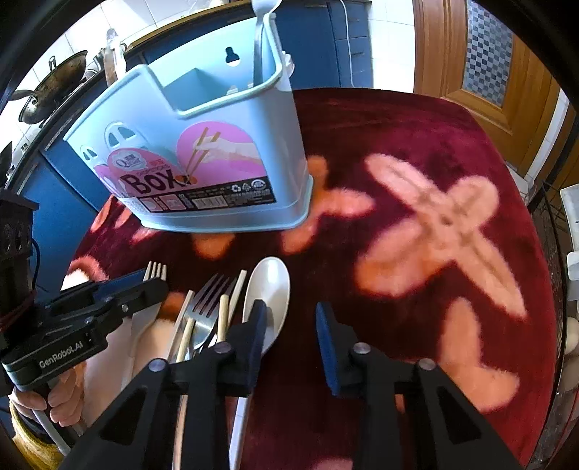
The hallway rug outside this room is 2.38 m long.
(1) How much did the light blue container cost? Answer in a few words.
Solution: I can't tell its price.
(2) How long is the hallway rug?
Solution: The hallway rug is 2.38 m long.
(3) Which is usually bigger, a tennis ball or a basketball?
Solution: A basketball is bigger than a tennis ball.
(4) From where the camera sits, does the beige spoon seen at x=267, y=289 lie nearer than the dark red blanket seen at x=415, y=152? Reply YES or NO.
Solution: YES
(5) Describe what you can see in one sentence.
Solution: A light blue plastic container stands on a dark red cloth with an orange flower pattern, with forks, a spoon and thin sticks lying in front of it.
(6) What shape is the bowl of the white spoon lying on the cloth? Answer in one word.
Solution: Oval
